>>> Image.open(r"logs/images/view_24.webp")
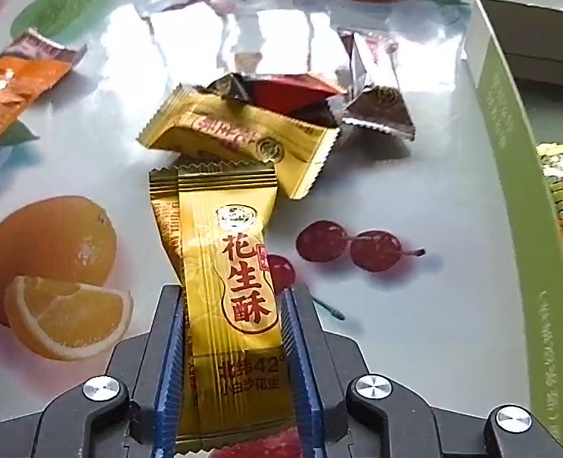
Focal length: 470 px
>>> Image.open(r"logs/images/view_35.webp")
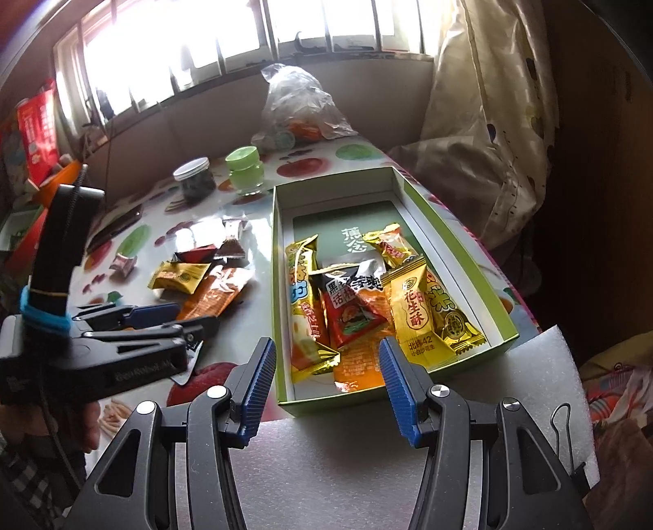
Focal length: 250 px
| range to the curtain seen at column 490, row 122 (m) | 0.38 |
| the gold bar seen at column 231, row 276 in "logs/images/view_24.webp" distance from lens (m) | 0.12 |
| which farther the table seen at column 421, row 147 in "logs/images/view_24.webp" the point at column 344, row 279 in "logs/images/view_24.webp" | table seen at column 421, row 147 in "logs/images/view_24.webp" |
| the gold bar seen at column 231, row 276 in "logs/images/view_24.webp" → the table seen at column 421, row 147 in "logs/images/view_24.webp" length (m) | 0.13 |
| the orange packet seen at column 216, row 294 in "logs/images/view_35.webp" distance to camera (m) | 0.21 |
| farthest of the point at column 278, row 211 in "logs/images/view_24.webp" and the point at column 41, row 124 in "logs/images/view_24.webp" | point at column 41, row 124 in "logs/images/view_24.webp" |
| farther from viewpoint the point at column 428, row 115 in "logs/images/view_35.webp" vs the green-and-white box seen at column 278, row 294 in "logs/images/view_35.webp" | point at column 428, row 115 in "logs/images/view_35.webp" |
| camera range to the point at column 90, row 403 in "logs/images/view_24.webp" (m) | 0.07 |
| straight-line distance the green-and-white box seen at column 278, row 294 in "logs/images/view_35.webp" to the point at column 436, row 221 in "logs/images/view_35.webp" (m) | 0.15 |
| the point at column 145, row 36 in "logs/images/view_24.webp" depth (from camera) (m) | 0.26 |
